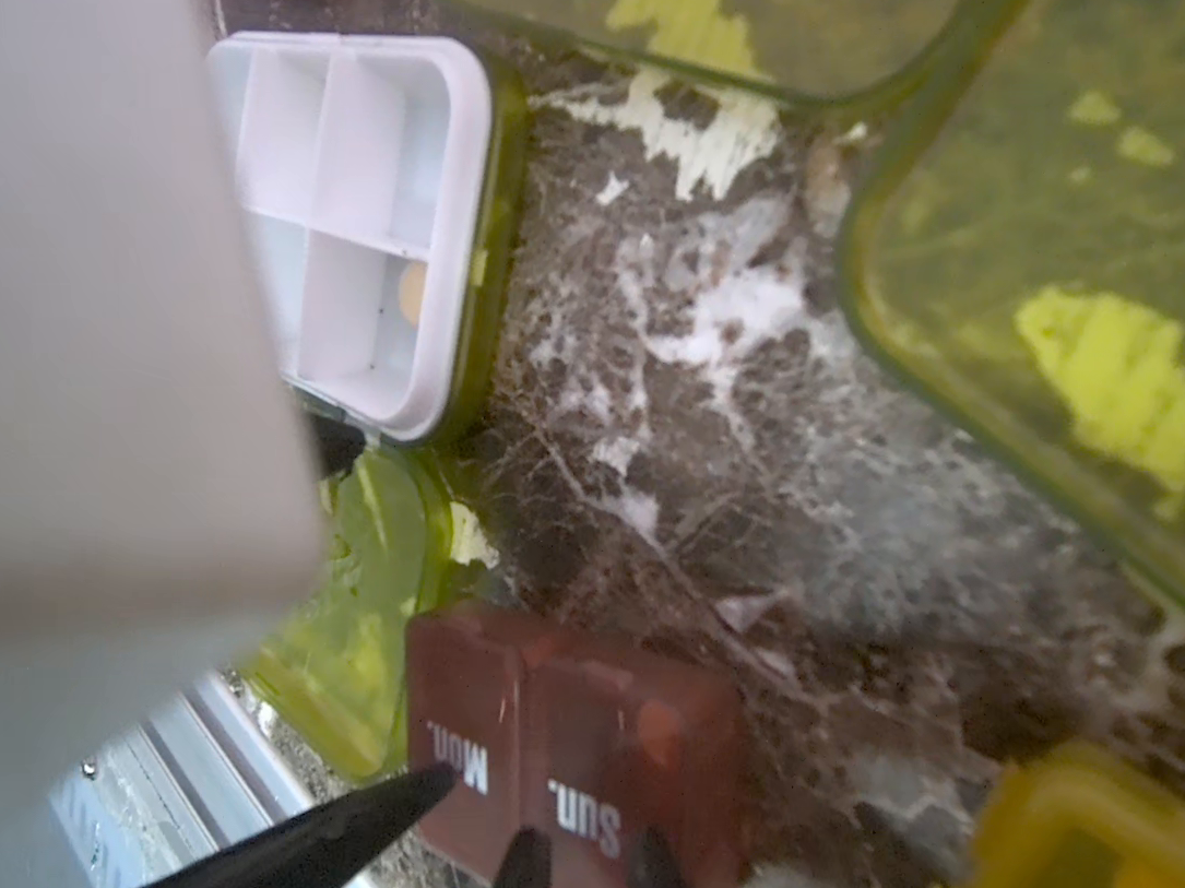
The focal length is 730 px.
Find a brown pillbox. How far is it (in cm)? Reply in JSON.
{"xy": [587, 733], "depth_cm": 10.5}
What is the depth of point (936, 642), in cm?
9.7
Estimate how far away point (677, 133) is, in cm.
11.5
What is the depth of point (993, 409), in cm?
9.0
